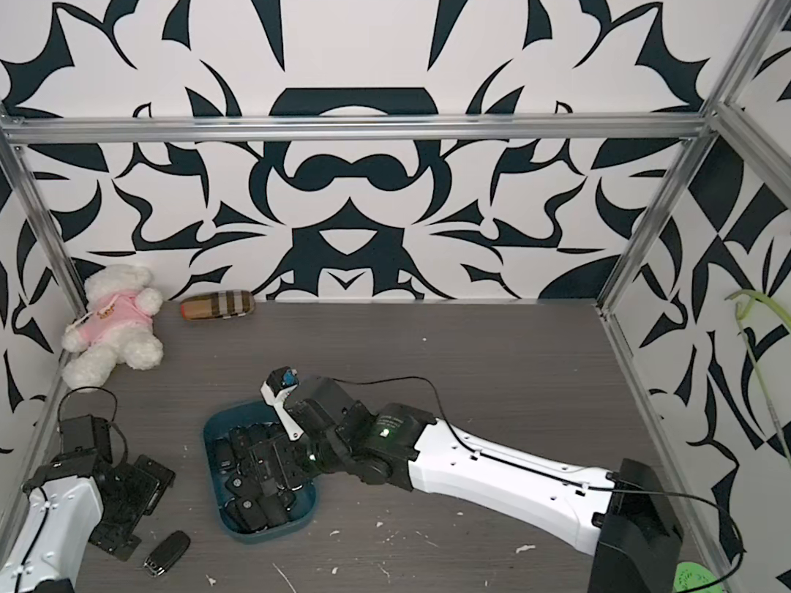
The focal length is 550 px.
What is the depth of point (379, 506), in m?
0.931
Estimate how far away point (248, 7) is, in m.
0.810
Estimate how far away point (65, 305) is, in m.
1.220
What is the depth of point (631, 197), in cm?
106.3
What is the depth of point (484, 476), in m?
0.527
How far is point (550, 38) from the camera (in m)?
0.851
